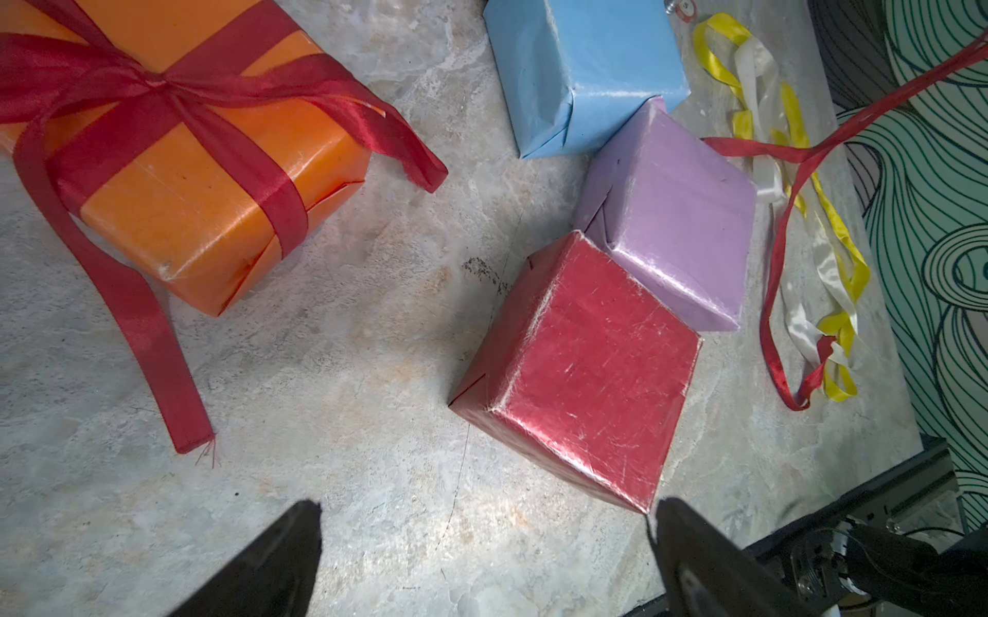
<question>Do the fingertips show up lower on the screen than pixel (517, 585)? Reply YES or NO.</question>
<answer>NO.</answer>
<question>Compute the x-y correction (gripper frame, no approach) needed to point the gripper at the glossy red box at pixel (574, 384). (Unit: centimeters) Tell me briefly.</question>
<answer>Shift 5.4 centimeters to the right and 4.6 centimeters down.</answer>
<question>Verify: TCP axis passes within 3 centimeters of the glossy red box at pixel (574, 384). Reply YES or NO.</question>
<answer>NO</answer>
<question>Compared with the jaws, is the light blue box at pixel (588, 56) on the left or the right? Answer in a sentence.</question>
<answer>For alignment with the light blue box at pixel (588, 56), the direction of travel is right.</answer>
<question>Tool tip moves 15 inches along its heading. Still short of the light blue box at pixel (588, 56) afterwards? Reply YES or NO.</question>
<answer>NO</answer>
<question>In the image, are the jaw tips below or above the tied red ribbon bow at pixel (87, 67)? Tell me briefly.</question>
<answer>The jaw tips appear below the tied red ribbon bow at pixel (87, 67) in the image.</answer>
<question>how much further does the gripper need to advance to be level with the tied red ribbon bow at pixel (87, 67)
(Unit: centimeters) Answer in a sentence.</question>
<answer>The forward offset of the tied red ribbon bow at pixel (87, 67) from the gripper's fingertips along the tool axis is 11.0 centimeters.</answer>
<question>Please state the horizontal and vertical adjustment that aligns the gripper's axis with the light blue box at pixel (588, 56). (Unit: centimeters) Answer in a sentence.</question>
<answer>Move the gripper 7.6 centimeters to the right and 13.3 centimeters up.</answer>
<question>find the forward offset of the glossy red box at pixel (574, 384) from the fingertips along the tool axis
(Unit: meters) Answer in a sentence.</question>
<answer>The glossy red box at pixel (574, 384) lies ahead of the gripper tips, along the gripper axis, by 0.112 meters.</answer>
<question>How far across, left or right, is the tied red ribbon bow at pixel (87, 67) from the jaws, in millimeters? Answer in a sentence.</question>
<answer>The lateral shift required before the jaws line up with the tied red ribbon bow at pixel (87, 67) is 166 millimeters to the left.</answer>
